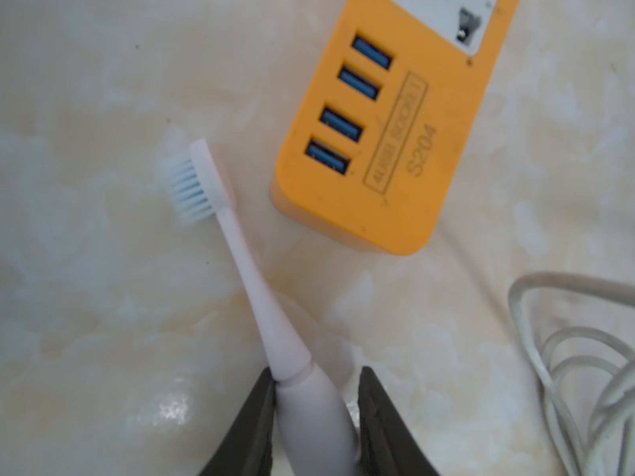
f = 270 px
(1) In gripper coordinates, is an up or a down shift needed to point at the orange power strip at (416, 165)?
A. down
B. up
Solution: B
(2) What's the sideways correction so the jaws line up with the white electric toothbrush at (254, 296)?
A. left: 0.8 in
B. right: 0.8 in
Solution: A
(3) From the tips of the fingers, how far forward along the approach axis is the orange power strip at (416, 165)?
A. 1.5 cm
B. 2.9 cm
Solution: A
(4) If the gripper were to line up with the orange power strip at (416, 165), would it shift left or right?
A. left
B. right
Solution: B
